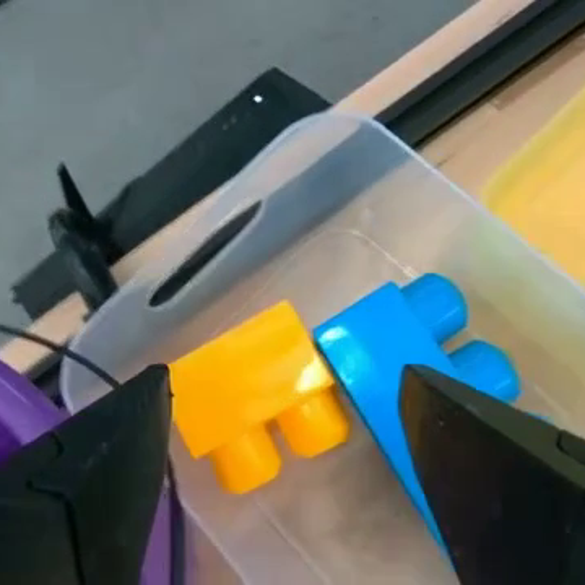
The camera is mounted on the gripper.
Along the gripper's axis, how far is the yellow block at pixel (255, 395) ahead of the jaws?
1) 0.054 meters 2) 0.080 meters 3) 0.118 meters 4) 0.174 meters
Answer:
2)
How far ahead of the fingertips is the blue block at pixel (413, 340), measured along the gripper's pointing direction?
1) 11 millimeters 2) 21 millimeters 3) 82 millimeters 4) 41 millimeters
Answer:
3)
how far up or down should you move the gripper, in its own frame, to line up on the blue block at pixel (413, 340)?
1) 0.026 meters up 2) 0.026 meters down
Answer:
2)
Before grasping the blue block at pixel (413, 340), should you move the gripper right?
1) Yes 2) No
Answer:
1)
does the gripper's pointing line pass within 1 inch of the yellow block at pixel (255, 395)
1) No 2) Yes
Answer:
1)
